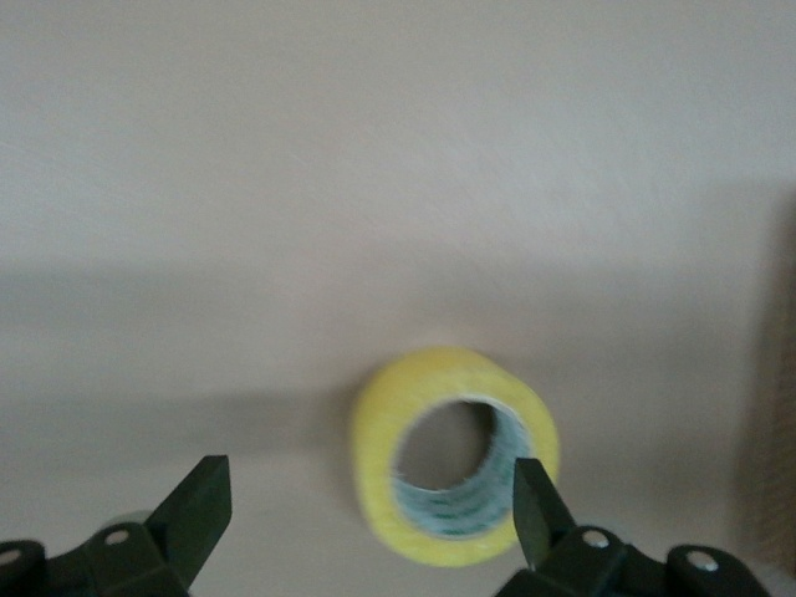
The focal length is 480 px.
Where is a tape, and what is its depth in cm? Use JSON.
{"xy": [460, 525], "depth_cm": 26.5}
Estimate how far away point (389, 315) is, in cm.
27.8
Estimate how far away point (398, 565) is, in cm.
30.1
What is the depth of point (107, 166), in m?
0.241
